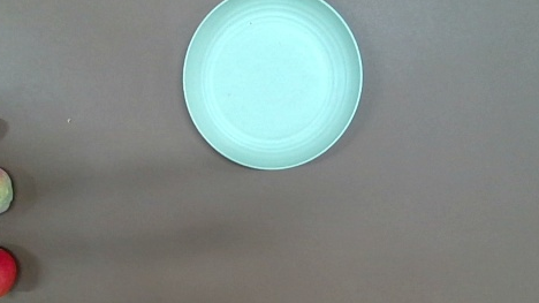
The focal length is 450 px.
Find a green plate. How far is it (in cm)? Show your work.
Location: (272, 76)
Edges: (182, 77), (363, 77)
Apparent size = 363 - 182 = 181 px
Actual size: about 22.5 cm
Distance = focal length * actual size / apparent size = 450 * 22.5 / 181 = 55.9 cm
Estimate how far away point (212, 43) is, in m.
0.560
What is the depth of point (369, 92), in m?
0.572
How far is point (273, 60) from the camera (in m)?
0.566
